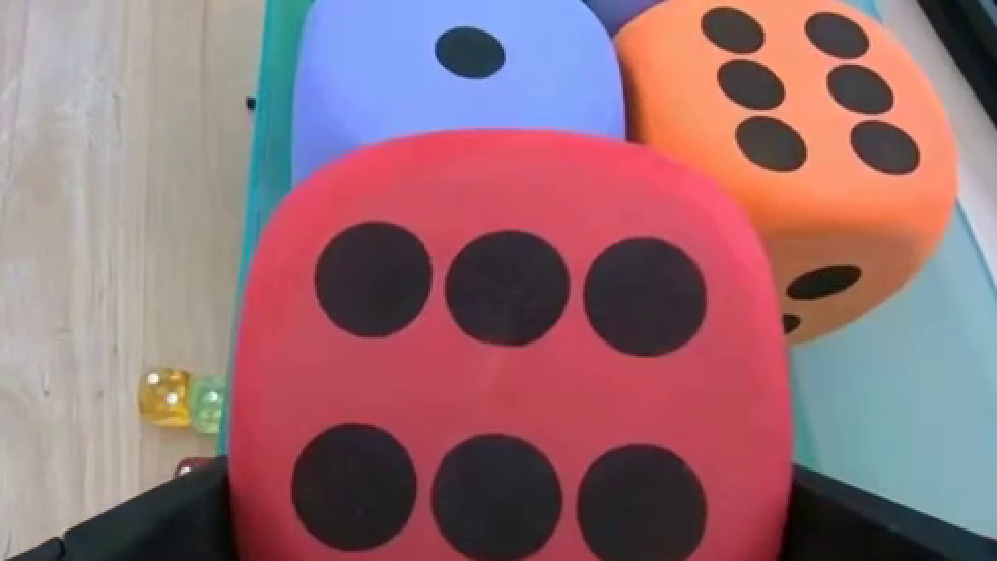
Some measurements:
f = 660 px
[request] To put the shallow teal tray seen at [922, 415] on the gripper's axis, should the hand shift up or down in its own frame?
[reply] down
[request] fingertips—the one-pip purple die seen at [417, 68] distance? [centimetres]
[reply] 9.5 cm
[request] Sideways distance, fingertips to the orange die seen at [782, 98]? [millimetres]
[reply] 73 mm right
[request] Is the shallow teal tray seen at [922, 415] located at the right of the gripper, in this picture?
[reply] yep
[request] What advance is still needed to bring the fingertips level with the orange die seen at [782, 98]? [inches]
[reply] 2.8 in
